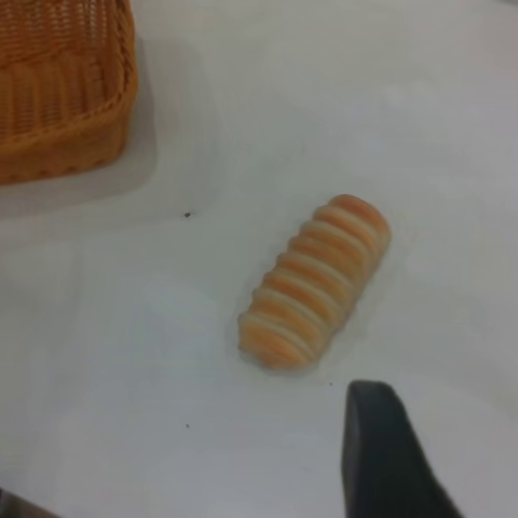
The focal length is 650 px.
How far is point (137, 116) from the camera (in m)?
0.592
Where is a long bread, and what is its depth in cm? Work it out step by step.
Pixel: (314, 280)
Edge pixels: (262, 364), (368, 204)
Size in pixels = √((368 - 262)² + (364 - 204)²) = 192 px
Physical size ≈ 14.1 cm
Distance = focal length · physical size / size in pixels = 650 · 14.1 / 192 = 47.7 cm
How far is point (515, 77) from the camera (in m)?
0.579
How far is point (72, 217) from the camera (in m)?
0.545
